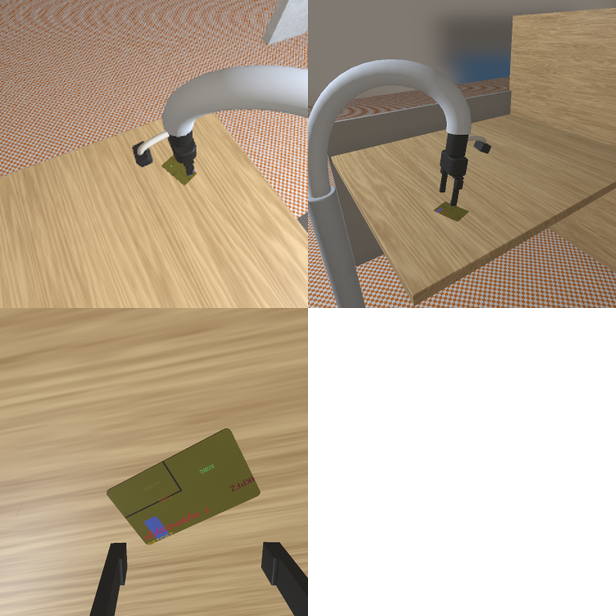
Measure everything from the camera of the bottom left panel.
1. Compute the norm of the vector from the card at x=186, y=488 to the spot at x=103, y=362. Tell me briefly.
Roughly 9.0 cm.
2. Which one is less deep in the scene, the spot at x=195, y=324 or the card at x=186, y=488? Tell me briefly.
the spot at x=195, y=324
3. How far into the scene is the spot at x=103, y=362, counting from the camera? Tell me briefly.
About 14.5 cm from the camera.
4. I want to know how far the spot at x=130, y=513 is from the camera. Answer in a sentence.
I'd estimate 19.0 cm.
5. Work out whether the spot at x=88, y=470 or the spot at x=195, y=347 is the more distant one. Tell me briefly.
Looks like the spot at x=88, y=470.
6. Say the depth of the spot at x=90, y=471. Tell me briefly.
Around 17.5 cm.
